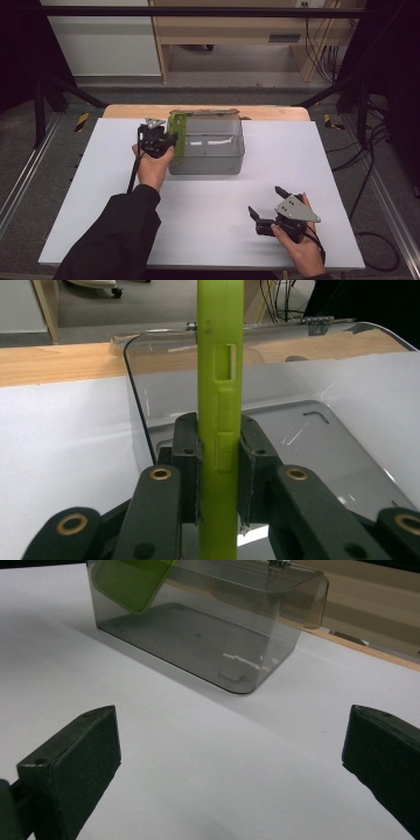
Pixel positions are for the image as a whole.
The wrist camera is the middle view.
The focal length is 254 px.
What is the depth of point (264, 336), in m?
0.204
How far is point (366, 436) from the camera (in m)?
0.257
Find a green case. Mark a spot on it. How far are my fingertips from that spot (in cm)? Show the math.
Where the fingertips would meet: pixel (210, 436), depth: about 11.4 cm
Green case: pixel (219, 397), depth: about 8.8 cm
Ahead = object depth - fingertip depth = 8.8 - 11.4 = -2.6 cm
Right of the fingertips: about 0.1 cm
Down from the fingertips: about -1.5 cm
Total distance = sqrt(ahead^2 + right^2 + down^2) = sqrt((-2.6)^2 + 0.1^2 + (-1.5)^2) = 3.0 cm
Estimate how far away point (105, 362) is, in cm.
31.9
